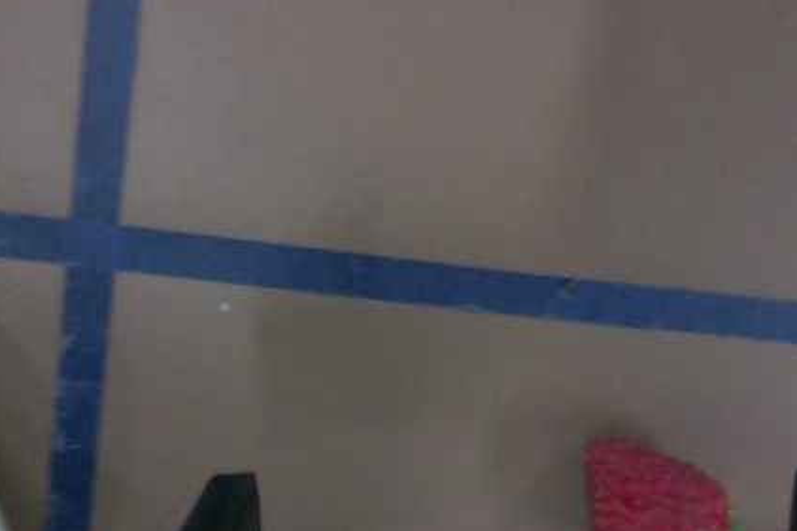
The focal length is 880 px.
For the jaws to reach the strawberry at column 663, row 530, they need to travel 3 cm right, 2 cm down and 2 cm forward.
